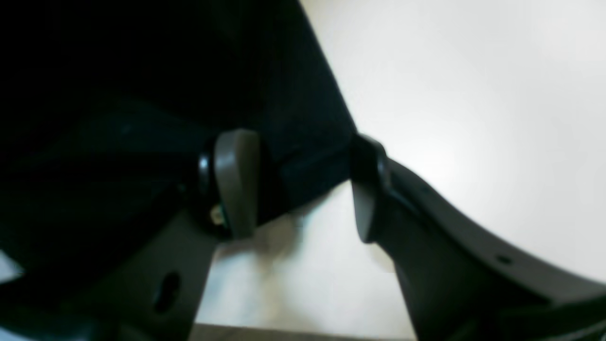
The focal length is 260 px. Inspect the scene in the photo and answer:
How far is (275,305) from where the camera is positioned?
0.490ft

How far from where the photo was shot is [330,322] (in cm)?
15.1

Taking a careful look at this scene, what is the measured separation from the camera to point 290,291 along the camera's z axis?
149 mm

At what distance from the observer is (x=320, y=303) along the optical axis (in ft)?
0.493

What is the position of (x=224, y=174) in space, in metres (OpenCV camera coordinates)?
(-0.025, 0.001, 0.083)

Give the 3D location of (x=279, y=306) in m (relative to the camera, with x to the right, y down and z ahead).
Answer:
(-0.014, 0.078, 0.149)

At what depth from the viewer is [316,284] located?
0.491 feet

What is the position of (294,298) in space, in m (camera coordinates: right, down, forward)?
(-0.005, 0.073, 0.150)

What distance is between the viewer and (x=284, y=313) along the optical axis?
5.89 inches

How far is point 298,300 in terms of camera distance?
150 mm

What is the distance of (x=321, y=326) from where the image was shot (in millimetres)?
151

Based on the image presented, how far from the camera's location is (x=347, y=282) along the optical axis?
15.0cm
